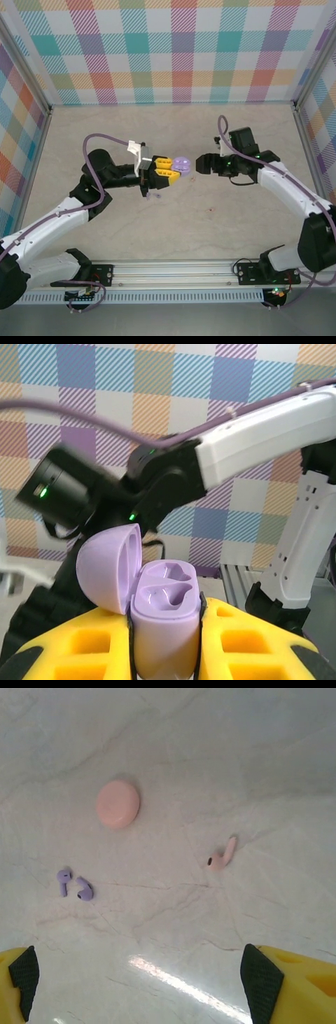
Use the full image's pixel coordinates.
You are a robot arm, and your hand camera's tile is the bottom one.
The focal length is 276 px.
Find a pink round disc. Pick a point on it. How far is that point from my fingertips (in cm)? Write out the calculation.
Where the fingertips would meet: at (139, 960), depth ~ 9.3 cm
Pink round disc: at (117, 804), depth ~ 27.1 cm
Ahead = object depth - fingertip depth = 27.1 - 9.3 = 17.8 cm
Right of the fingertips ~ -1.8 cm
Down from the fingertips ~ -8.7 cm
Straight-line distance = sqrt(ahead**2 + right**2 + down**2) = sqrt(17.8**2 + (-1.8)**2 + (-8.7)**2) = 19.9 cm
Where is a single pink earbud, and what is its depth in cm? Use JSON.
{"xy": [221, 858], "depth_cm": 22.2}
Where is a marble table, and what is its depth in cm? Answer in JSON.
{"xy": [194, 758], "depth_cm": 24.7}
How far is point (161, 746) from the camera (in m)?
0.267
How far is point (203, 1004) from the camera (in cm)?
22.8
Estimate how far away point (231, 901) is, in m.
0.221
